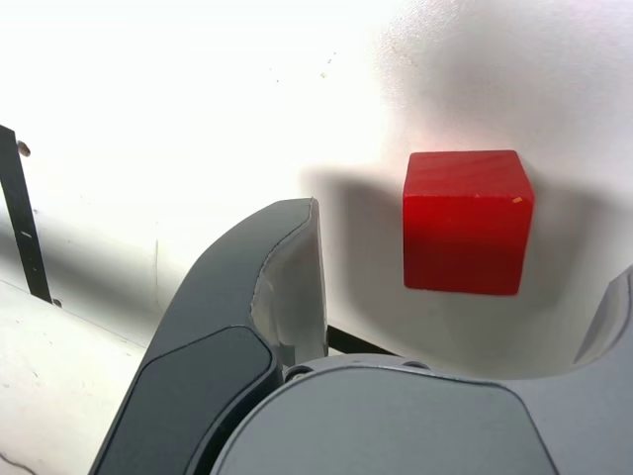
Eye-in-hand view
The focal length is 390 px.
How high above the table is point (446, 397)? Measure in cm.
It's 12.0 centimetres up.
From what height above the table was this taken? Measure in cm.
It's 15.7 centimetres up.
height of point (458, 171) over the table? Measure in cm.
Its height is 2.1 centimetres.
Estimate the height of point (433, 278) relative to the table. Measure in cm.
It's 3.9 centimetres up.
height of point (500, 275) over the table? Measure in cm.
Its height is 3.9 centimetres.
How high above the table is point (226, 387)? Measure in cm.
It's 12.3 centimetres up.
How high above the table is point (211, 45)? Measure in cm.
Its height is 0.0 centimetres.
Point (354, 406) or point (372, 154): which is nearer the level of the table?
It's point (372, 154).
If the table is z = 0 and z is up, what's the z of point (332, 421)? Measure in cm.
Its height is 12.7 centimetres.
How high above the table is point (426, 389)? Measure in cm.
Its height is 11.9 centimetres.
